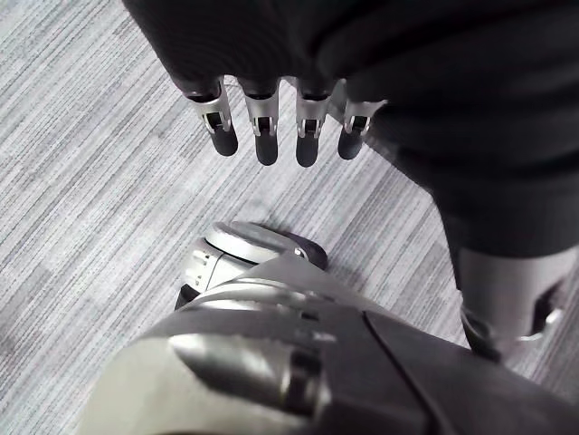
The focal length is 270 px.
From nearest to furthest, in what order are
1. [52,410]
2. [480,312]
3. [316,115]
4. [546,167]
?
[546,167], [480,312], [316,115], [52,410]

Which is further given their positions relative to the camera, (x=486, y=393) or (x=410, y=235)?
(x=410, y=235)

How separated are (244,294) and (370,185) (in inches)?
19.05

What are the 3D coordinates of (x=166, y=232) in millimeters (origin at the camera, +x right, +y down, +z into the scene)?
(-259, 13, 545)

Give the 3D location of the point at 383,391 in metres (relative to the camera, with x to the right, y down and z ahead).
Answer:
(0.028, 0.054, 0.090)

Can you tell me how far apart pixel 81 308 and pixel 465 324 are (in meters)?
0.637

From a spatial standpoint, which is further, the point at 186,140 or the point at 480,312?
the point at 186,140

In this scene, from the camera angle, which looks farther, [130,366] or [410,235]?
[410,235]

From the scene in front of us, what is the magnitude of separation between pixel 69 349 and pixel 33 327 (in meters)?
0.076

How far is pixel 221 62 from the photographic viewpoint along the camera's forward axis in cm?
8.4

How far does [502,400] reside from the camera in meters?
0.098

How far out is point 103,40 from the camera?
55.8 centimetres

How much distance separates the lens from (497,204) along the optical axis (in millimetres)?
68

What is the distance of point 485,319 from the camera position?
0.310ft

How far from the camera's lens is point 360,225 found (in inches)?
22.70

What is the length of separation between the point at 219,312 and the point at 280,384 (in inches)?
1.93

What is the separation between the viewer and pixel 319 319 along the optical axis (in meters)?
0.132

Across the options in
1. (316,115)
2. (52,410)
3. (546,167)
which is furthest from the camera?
(52,410)

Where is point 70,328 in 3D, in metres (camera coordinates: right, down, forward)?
(-0.426, 0.192, 0.514)

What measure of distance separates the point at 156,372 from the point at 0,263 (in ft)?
2.148

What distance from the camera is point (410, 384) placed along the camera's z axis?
97mm

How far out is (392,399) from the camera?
3.43 inches

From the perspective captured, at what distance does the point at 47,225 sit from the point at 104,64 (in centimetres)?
33.6
